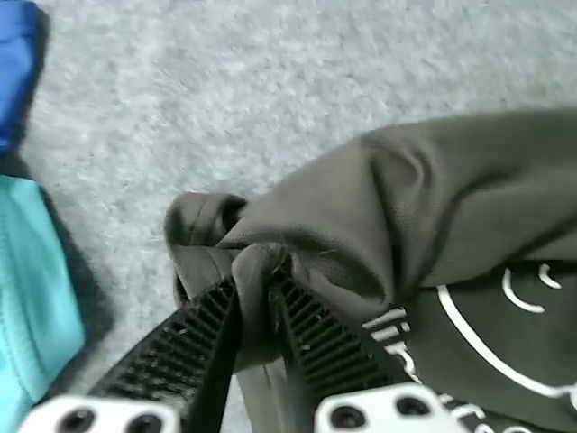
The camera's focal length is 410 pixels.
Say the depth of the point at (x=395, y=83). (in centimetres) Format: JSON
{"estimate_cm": 17.0}

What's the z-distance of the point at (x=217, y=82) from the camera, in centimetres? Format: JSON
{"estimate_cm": 18.5}

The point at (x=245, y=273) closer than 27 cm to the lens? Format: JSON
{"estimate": true}

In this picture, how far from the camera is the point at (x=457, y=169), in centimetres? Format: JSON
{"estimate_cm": 14.1}

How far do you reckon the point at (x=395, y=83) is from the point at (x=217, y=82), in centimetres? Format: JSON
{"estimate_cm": 7.8}

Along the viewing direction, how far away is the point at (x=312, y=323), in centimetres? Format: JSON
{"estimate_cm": 10.3}

